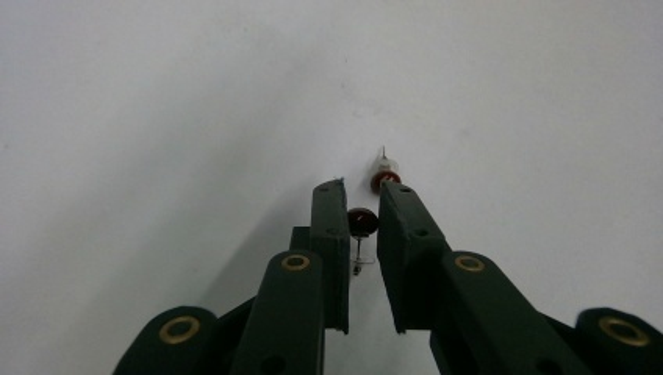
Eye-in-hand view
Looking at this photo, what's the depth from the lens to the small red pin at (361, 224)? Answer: In camera coordinates, the small red pin at (361, 224) has a depth of 10.0 cm.
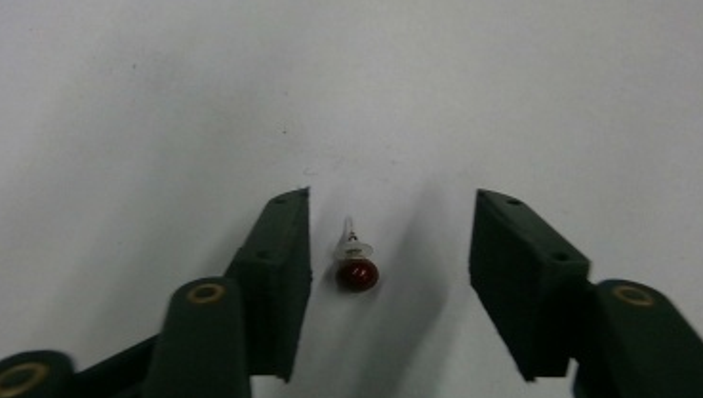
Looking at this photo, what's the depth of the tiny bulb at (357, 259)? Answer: In camera coordinates, the tiny bulb at (357, 259) has a depth of 11.4 cm.
